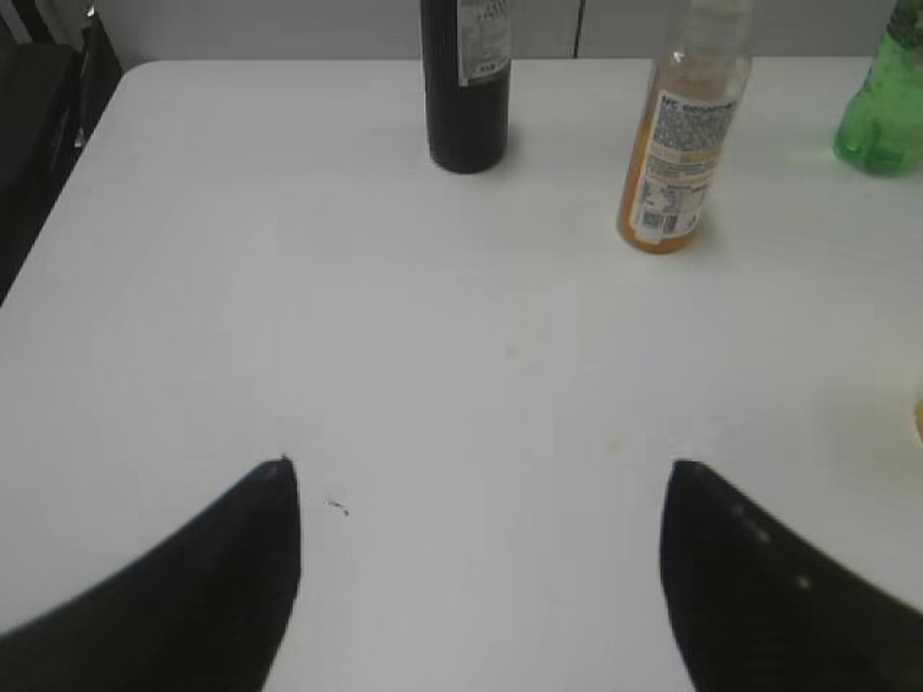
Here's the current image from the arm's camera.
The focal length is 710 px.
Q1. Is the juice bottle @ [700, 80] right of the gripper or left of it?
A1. Right.

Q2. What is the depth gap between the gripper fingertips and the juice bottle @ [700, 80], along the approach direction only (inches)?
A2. 11.2 inches.

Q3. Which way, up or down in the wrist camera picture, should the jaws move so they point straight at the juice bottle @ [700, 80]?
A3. Up.

